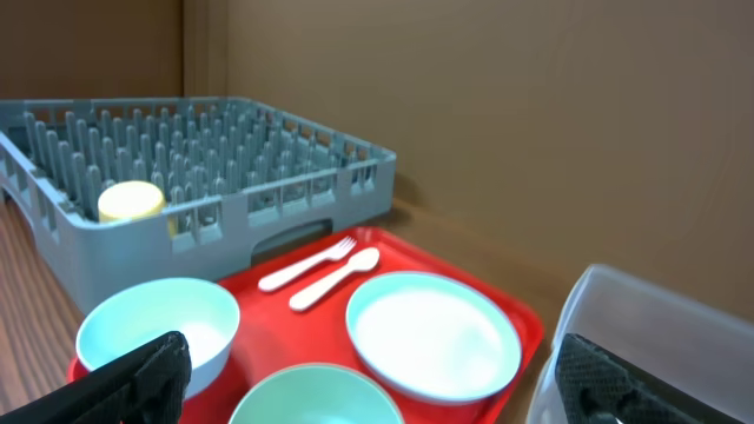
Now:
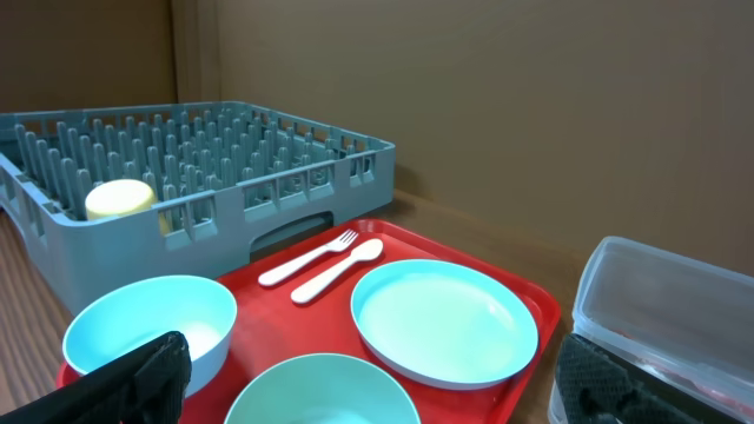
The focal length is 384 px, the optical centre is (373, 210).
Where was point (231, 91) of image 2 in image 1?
[237, 86]
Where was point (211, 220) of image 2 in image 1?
[216, 224]
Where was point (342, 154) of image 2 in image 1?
[344, 161]
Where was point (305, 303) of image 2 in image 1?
[303, 310]
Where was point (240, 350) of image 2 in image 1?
[240, 354]
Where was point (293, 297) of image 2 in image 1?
[292, 304]
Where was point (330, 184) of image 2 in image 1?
[331, 192]
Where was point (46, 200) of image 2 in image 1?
[60, 199]
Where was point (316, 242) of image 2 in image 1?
[315, 248]
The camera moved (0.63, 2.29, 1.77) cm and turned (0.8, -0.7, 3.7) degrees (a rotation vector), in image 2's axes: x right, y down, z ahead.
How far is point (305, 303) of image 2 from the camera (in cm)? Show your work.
Match in image 1: (303, 310)
Lens distortion: small
Corrected for the turn = (303, 310) rotated by (-0.8, 0.7, -3.7) degrees = (314, 320)
Parallax in y = 320 - 303 = 17 px
Pixels from centre = 320 - 210 = 110 px
Depth = (focal length * move down - pixels from centre * move ahead) / parallax = (384 * 2.29 - 110 * 1.77) / 17 = (879.36 - 194.7) / 17 = 684.66 / 17 = 40.3 cm
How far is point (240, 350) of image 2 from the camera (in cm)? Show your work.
Match in image 1: (240, 354)
Lens distortion: small
Corrected for the turn = (240, 354) rotated by (-0.8, 0.7, -3.7) degrees = (254, 368)
Parallax in y = 368 - 350 = 18 px
Pixels from centre = 368 - 210 = 158 px
Depth = (focal length * move down - pixels from centre * move ahead) / parallax = (384 * 2.29 - 158 * 1.77) / 18 = (879.36 - 279.66) / 18 = 599.7 / 18 = 33.3 cm
